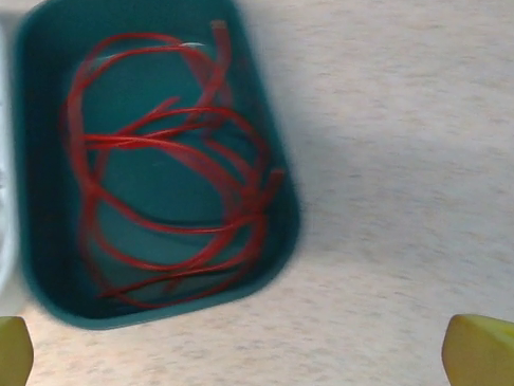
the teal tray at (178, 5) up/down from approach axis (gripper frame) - up 55 millimetres
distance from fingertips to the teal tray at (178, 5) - 298 millimetres
